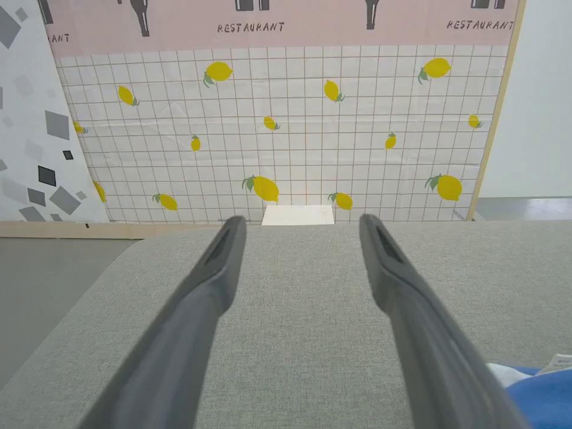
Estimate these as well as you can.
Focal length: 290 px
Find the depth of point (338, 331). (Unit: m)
0.275 m
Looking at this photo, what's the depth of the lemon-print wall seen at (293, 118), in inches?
33.4 in
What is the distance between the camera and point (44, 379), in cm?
26.3 cm
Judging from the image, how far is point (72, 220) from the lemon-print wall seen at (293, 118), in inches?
34.8 in
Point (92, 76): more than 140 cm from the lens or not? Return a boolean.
false
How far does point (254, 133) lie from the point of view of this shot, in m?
0.876 m
